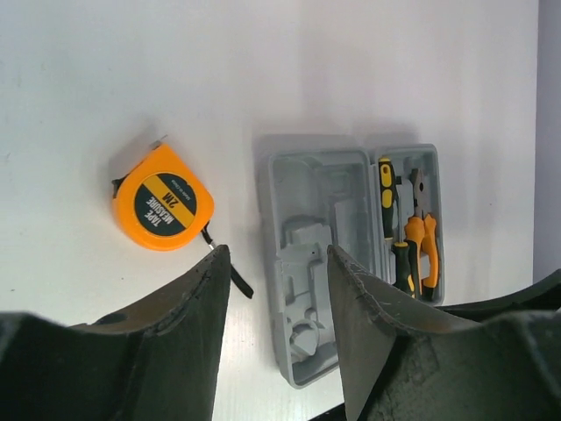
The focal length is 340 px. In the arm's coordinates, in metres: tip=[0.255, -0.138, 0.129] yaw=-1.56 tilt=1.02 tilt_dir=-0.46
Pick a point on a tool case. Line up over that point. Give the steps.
Tool case: pixel (320, 201)
Where the gripper would land: (190, 238)
Gap right in the image ≈ 0.132 m
Gap up in the image ≈ 0.026 m
Image right, in the arm's axes = (cos(yaw), sin(yaw)) = (cos(-1.56), sin(-1.56)) = (0.011, -1.000)
Image up, in the arm's axes = (-sin(yaw), cos(yaw)) = (1.000, 0.011)
Move = gap right * image right + gap up * image up = 0.132 * (0.011, -1.000) + 0.026 * (1.000, 0.011) = (0.027, -0.132) m
Target = tip + move = (0.255, -0.138) + (0.027, -0.132) = (0.282, -0.270) m
Length of the move = sqrt(0.027^2 + (-0.132)^2) = 0.135 m
Lined up before the move (within 0.02 m)? 0.135 >= 0.02, so no
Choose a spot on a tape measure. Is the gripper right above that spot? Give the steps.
Tape measure: pixel (162, 206)
Where the gripper would land: (190, 238)
Gap right in the image ≈ -0.019 m
Gap up in the image ≈ 0.021 m
Image right, in the arm's axes = (cos(yaw), sin(yaw)) = (cos(-1.56), sin(-1.56)) = (0.011, -1.000)
Image up, in the arm's axes = (-sin(yaw), cos(yaw)) = (1.000, 0.011)
Move = gap right * image right + gap up * image up = -0.019 * (0.011, -1.000) + 0.021 * (1.000, 0.011) = (0.021, 0.019) m
Target = tip + move = (0.255, -0.138) + (0.021, 0.019) = (0.276, -0.119) m
Length of the move = sqrt(0.021^2 + 0.019^2) = 0.028 m
Lined up (within 0.02 m)? 0.028 >= 0.02, so no
